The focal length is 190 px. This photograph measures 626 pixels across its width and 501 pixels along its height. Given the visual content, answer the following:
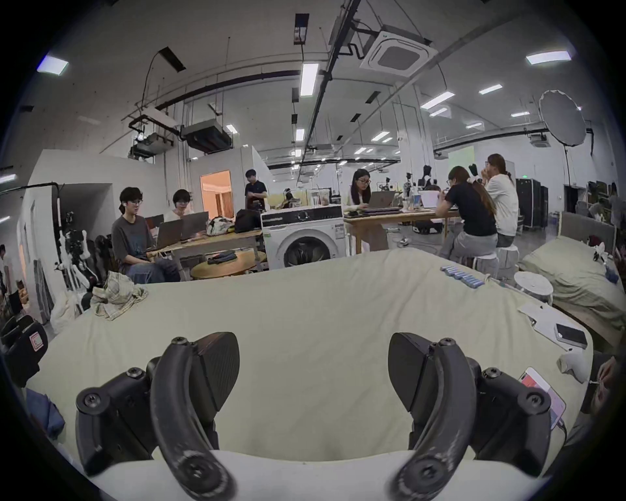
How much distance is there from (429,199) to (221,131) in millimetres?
5554

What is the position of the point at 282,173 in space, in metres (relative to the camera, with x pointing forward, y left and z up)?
(7.365, 1.288, 3.294)

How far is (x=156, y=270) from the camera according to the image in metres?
1.21

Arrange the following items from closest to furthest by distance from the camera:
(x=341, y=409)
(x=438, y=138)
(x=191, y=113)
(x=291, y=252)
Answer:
(x=341, y=409) < (x=291, y=252) < (x=191, y=113) < (x=438, y=138)

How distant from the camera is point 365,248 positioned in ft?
7.28

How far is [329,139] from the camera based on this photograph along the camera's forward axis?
740.4 cm

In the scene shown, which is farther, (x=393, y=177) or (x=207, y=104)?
(x=393, y=177)

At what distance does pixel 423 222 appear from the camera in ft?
11.77

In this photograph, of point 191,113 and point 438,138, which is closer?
point 191,113

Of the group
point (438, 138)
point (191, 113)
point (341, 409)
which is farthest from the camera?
point (438, 138)

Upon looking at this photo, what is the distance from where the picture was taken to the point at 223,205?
5.94m

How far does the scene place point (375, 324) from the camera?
0.42 metres

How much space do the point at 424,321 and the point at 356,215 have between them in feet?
3.52

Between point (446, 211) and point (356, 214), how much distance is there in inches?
29.13

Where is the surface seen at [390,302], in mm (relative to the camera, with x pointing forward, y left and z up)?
(504, -228, -154)

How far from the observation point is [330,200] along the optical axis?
1.43 m

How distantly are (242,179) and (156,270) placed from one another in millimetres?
5052

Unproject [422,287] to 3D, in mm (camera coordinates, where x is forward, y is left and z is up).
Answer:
(552, -373, -126)

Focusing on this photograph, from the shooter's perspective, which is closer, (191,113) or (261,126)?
(191,113)

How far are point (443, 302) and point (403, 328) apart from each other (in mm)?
184

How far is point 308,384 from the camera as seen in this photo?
0.920 ft

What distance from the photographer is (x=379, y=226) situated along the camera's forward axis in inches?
73.37

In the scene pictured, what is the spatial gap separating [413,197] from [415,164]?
503.6 cm
